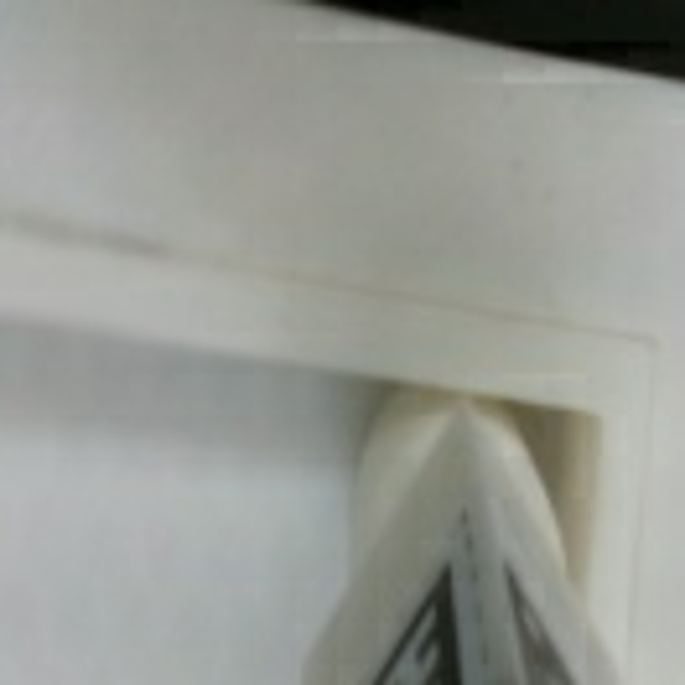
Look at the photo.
Prompt: How much is the distance from the surface at (531, 459) to the surface at (277, 153) (centimeters)? Just the number.
Response: 4.5

Prompt: Taking depth into account, what's the distance between the surface at (293, 215) and the surface at (459, 23) (centimeters)? Just the number.
Response: 4.1

Prompt: Checking: how far is the surface at (277, 153) from my camera right now (centimeters)? Just the number.
Response: 11.3

